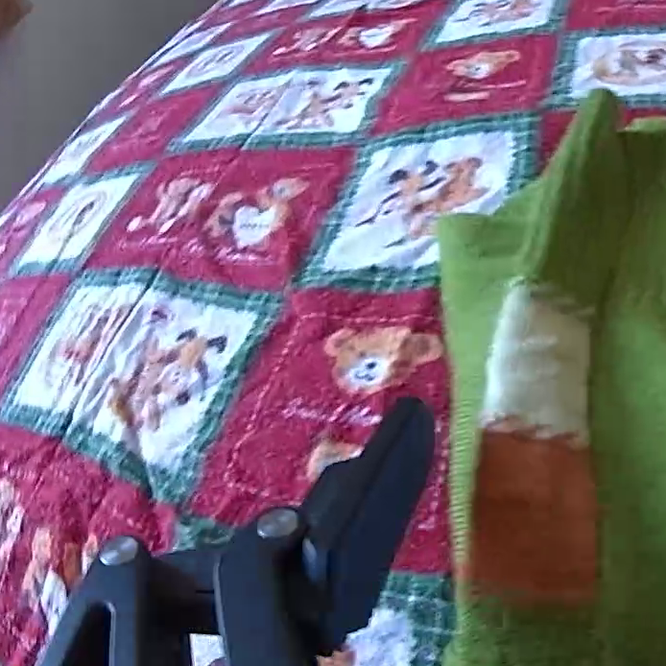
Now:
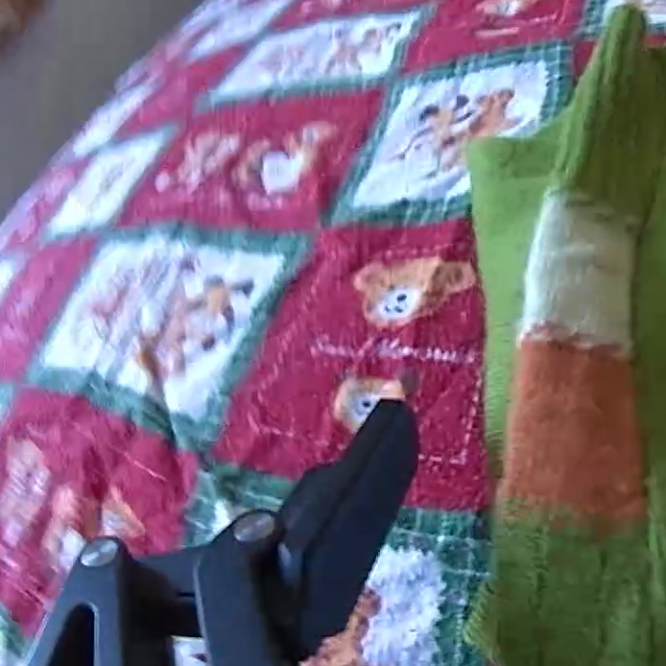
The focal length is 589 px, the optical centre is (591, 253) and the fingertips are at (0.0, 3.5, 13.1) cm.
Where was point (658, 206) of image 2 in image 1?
[616, 298]
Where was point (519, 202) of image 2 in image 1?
[485, 281]
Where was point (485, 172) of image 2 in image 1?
[452, 246]
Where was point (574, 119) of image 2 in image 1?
[541, 207]
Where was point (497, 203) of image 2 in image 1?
[464, 279]
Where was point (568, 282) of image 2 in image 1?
[528, 374]
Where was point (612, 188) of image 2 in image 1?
[574, 279]
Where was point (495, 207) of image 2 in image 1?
[462, 283]
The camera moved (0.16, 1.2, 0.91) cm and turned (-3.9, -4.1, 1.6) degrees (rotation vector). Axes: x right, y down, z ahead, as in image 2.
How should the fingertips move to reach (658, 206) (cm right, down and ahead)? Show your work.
In image 1: (616, 298)
Lens distortion: small
With the camera's turn undone = (616, 298) rotated by (3.9, 4.1, -1.6) degrees = (659, 257)
Shift in y = 257 - 206 = 51 px
Pixels from centre = 257 - 253 = 4 px
Depth = (focal length * move down - pixels from centre * move ahead) / shift = (589 * 1.2 - 4 * 0.91) / 51 = (706.8 - 3.64) / 51 = 703.16 / 51 = 13.8 cm
Right of the camera = (x - centre x) * depth / focal length = (658 - 591) * 13.8 / 589 = 1.6 cm
Down from the camera = (y - centre y) * depth / focal length = (206 - 253) * 13.8 / 589 = -1.1 cm
Offset = (right, down, depth) - fingertips = (1.6, -1.1, 13.8) - (0.0, 3.5, 13.1) = (1.6, -4.6, 0.7) cm
Between the fingers? no
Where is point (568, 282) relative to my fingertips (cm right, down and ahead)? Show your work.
In image 1: (528, 374)
Lens distortion: small
With the camera's turn undone = (528, 374) rotated by (3.9, 4.1, -1.6) degrees = (574, 333)
Shift in y = 333 - 282 = 51 px
Pixels from centre = 333 - 253 = 80 px
Depth = (focal length * move down - pixels from centre * move ahead) / shift = (589 * 1.2 - 80 * 0.91) / 51 = (706.8 - 72.8) / 51 = 634 / 51 = 12.4 cm
Right of the camera = (x - centre x) * depth / focal length = (568 - 591) * 12.4 / 589 = -0.5 cm
Down from the camera = (y - centre y) * depth / focal length = (282 - 253) * 12.4 / 589 = 0.6 cm
Offset = (right, down, depth) - fingertips = (-0.5, 0.6, 12.4) - (0.0, 3.5, 13.1) = (-0.5, -2.9, -0.7) cm
Between the fingers? no
